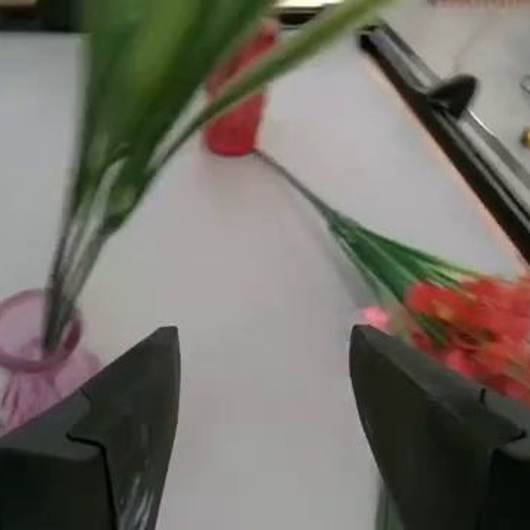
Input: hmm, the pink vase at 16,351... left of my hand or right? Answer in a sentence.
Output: Relative to my fingers, the pink vase at 16,351 is on my left.
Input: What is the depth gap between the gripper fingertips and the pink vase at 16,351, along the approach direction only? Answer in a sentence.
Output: The forward distance from the fingertips along the approach axis to the pink vase at 16,351 is 0.064 m.
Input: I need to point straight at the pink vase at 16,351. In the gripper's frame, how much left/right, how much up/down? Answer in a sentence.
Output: The sideways and vertical offset from the gripper's axis to the pink vase at 16,351 is 0.090 m to the left and 0.039 m down.
